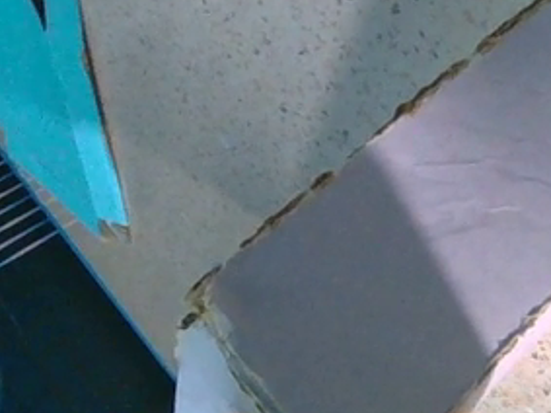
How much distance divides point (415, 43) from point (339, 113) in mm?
61

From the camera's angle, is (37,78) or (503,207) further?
(37,78)

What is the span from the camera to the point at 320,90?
292 millimetres

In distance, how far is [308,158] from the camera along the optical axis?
327 mm

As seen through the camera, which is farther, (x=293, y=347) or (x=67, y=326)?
(x=67, y=326)

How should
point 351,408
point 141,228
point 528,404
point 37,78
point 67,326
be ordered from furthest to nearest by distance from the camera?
1. point 67,326
2. point 141,228
3. point 37,78
4. point 528,404
5. point 351,408

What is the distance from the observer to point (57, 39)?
1.539 ft

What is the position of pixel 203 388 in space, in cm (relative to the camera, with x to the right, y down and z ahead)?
(-0.9, 2.2, 9.5)

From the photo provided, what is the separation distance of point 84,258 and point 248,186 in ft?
1.736

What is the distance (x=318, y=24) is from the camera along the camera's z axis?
0.885 ft

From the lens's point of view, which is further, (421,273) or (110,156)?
(110,156)

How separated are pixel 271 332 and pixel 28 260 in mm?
851

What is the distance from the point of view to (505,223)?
9.6 cm

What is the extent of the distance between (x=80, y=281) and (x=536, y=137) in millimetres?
833

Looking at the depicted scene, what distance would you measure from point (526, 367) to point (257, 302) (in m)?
0.222

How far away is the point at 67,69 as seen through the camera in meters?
0.486

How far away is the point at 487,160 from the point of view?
0.325ft

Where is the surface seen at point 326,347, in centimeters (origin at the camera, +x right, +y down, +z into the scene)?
(0.6, 1.6, 8.6)

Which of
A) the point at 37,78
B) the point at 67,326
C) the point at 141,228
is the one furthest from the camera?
the point at 67,326

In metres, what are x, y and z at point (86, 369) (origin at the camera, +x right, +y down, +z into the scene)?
(-0.200, 0.173, 0.848)

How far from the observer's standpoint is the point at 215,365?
89mm

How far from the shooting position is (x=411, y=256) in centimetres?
9.2
